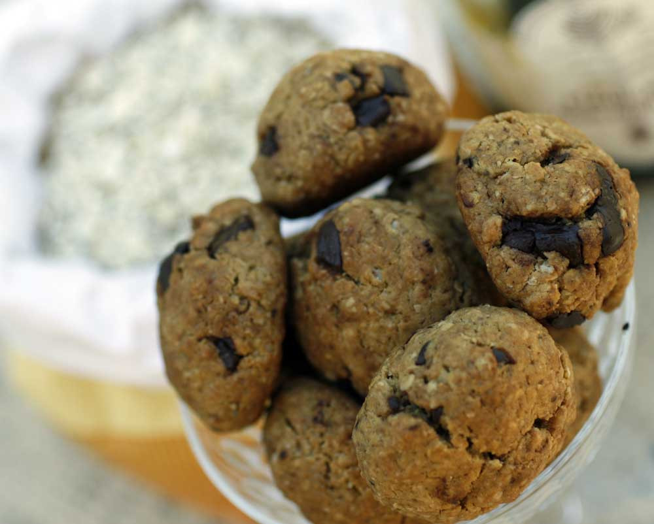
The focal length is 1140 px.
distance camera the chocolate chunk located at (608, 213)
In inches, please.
about 9.8 inches
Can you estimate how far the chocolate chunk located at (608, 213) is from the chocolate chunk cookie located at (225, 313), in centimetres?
about 9.1 centimetres
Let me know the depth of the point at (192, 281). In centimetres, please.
about 27.5 centimetres
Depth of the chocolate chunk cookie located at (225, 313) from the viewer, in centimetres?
about 27.2 centimetres
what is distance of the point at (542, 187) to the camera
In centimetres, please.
about 24.9 centimetres
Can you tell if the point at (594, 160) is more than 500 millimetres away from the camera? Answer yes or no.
no
